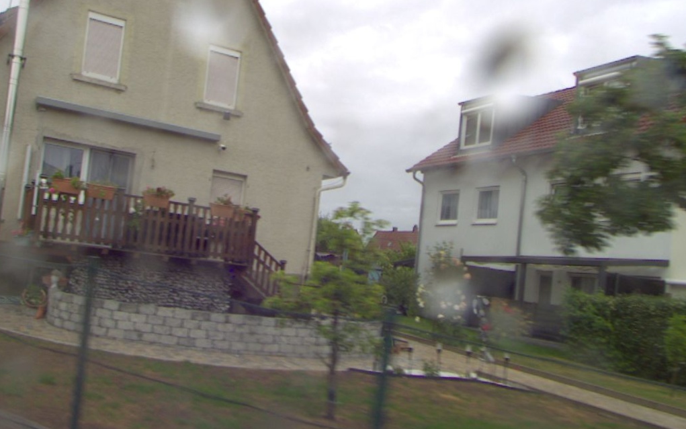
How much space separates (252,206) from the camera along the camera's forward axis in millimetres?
15507

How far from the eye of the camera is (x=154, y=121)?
1414 centimetres

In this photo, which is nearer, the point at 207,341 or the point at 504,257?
the point at 207,341

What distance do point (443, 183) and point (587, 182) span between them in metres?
20.2

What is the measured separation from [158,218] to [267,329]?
3.22 metres

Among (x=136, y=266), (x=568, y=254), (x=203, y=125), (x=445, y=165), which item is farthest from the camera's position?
(x=445, y=165)

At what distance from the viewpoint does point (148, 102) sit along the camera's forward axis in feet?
46.8

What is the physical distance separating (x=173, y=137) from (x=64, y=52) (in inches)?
110

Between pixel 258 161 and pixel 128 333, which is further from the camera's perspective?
pixel 258 161

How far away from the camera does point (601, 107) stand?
5.48 metres

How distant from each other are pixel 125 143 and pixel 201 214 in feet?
7.38

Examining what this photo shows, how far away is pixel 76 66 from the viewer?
13.5 m

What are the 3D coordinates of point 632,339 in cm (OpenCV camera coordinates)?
(594, 251, 1430)

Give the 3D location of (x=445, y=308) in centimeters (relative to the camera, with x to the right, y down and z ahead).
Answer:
(214, 193, 1433)

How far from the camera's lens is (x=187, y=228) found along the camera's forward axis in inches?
468

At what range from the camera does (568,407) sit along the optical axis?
908 cm

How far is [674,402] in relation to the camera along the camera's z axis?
11065mm

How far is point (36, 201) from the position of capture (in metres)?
10.6

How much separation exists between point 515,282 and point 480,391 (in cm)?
1294

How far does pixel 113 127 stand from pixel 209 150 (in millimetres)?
2189

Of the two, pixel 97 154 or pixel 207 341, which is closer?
pixel 207 341

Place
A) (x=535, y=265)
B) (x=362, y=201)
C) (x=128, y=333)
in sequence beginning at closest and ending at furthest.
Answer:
(x=362, y=201) < (x=128, y=333) < (x=535, y=265)

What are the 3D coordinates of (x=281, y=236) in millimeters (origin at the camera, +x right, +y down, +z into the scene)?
(-1501, 508, 15888)
